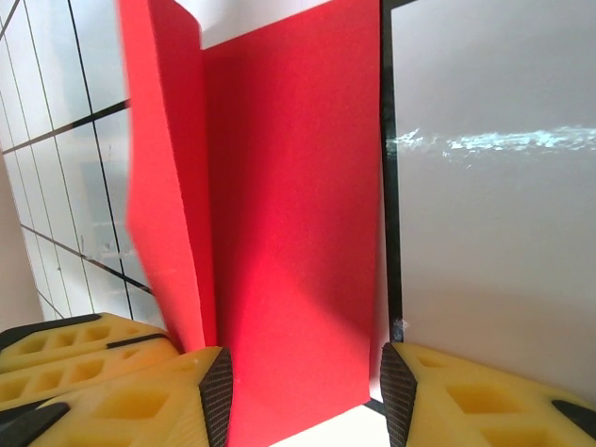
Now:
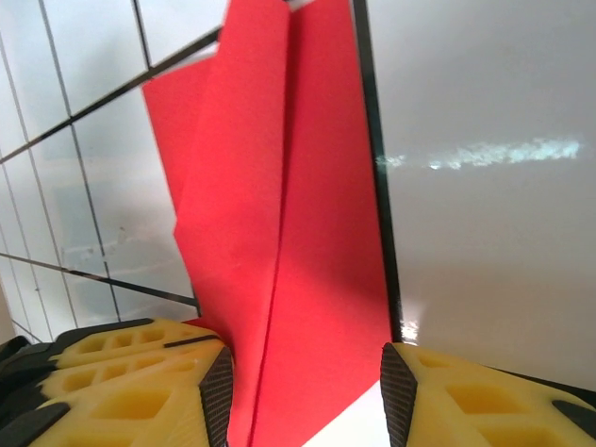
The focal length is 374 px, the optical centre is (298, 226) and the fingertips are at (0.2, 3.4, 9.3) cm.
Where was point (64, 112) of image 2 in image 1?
[87, 109]
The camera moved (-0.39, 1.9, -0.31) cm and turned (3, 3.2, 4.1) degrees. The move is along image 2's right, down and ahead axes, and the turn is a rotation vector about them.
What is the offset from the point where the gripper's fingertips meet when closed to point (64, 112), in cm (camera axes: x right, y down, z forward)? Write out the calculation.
In image 1: (87, 109)
Lens distortion: small
Corrected for the turn = (87, 109) rotated by (-3, -3.2, -4.1) degrees = (54, 143)
Disparity in y = 143 - 112 = 31 px
Pixels from centre = 143 - 226 = -83 px
Depth = (focal length * move down - pixels from centre * move ahead) / disparity = (374 * 1.9 - (-83) * (-0.31)) / 31 = (710.6 - 25.73) / 31 = 684.87 / 31 = 22.1 cm
Right of the camera: about -14.0 cm
Down from the camera: about -6.8 cm
Offset = (right, down, depth) - fingertips = (-14.0, -6.8, 22.1) - (0.2, 3.4, 9.3) = (-14.2, -10.2, 12.8) cm
Between the fingers? no
